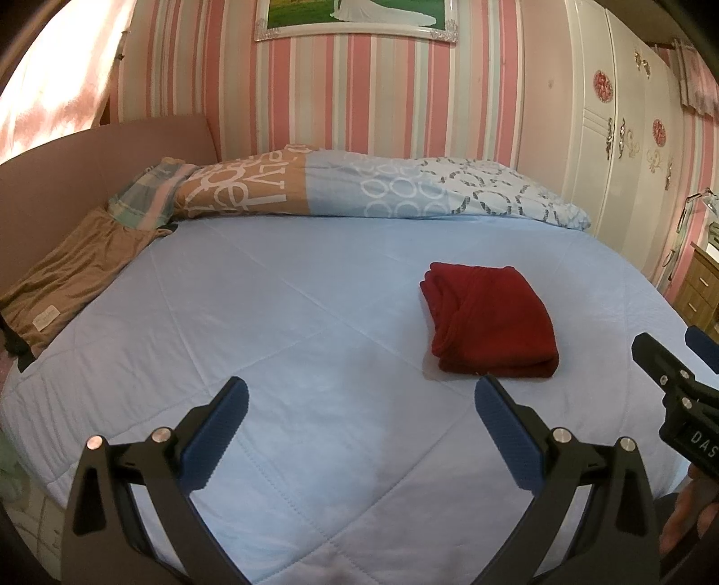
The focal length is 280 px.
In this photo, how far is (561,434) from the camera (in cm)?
6.1

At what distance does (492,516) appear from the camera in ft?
0.623

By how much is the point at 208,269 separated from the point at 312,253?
26.5cm

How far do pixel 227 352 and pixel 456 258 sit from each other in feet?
1.848

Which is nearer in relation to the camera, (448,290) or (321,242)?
(448,290)

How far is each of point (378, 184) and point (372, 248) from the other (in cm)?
32.2

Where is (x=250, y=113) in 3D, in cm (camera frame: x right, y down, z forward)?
(-73.6, -123.3, 147.6)

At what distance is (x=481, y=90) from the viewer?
53.57 inches

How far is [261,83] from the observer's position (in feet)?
4.443

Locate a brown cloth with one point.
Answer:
[76, 269]

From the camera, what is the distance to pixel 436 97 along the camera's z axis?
1.427 m

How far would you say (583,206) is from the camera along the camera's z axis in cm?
119.3

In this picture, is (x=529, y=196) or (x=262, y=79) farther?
(x=262, y=79)

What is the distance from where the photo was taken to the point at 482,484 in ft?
0.732

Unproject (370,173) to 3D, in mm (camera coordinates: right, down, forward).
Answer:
(40, -431, 911)

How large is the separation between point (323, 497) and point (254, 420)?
0.408 feet

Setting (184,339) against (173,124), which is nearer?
(184,339)

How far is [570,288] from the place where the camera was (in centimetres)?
56.7
